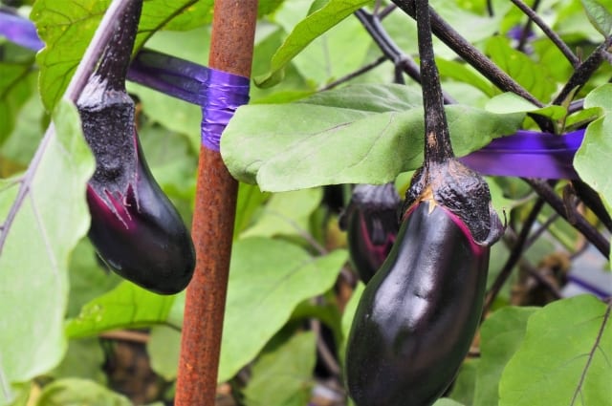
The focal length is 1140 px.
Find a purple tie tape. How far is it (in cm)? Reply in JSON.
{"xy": [528, 155], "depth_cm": 64.6}
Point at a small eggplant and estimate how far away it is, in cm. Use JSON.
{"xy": [371, 226], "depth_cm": 73.3}
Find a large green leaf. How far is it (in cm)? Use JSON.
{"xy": [344, 137], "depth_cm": 61.0}
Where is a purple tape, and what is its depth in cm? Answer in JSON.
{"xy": [193, 89], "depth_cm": 66.3}
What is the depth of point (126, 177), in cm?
57.0
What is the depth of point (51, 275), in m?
0.51
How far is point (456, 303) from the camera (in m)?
0.53
